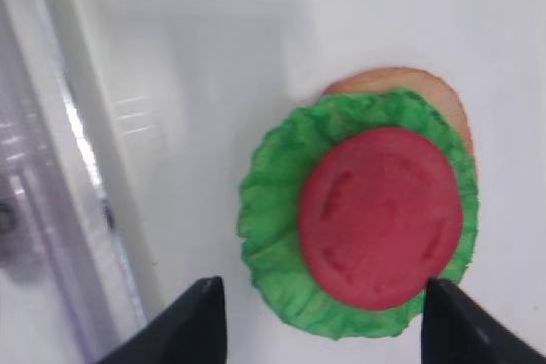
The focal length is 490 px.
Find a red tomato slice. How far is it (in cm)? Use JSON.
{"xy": [382, 213], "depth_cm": 20.4}
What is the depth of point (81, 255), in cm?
20.4
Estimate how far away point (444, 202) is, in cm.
21.1
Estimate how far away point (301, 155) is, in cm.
20.3
